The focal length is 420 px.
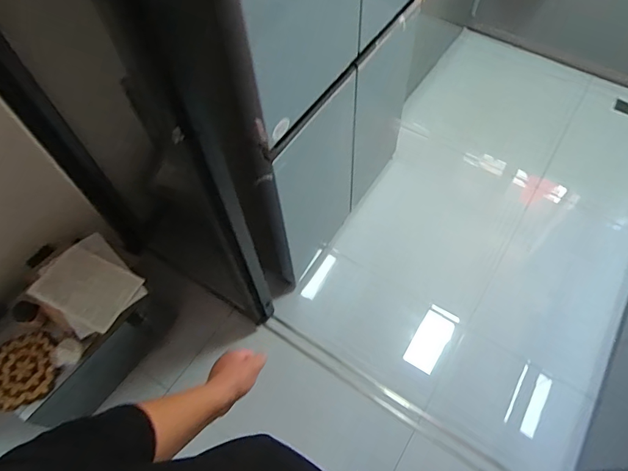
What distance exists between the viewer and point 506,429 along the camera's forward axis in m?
2.459

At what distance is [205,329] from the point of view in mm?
1714

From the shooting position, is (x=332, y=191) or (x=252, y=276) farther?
(x=332, y=191)

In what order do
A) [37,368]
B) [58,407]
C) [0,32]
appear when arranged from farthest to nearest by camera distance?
1. [58,407]
2. [37,368]
3. [0,32]

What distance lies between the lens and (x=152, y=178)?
1570mm

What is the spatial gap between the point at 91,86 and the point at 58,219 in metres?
0.437

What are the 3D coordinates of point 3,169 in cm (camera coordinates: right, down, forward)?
(-81.2, -17.4, 116.0)

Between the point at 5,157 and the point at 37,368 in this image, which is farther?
the point at 37,368

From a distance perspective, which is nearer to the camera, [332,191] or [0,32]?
[0,32]

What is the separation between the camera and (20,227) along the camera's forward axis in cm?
133.2

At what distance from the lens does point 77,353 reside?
1.328 meters

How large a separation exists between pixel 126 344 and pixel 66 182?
60.1cm

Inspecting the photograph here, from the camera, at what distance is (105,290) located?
131.7 centimetres

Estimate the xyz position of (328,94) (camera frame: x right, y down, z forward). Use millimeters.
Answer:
(42, -388, 1166)

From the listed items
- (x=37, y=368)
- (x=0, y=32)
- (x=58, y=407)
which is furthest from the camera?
(x=58, y=407)

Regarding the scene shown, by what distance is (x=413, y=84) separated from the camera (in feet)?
8.474

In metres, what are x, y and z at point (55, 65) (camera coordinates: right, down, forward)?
(-0.710, -0.468, 1.210)

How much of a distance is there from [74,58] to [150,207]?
1.919 feet

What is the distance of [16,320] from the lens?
1417 mm

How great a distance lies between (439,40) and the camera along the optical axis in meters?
2.623

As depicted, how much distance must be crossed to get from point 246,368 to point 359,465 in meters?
0.892

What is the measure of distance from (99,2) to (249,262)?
0.772 metres

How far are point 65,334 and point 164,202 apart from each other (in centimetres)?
58.2
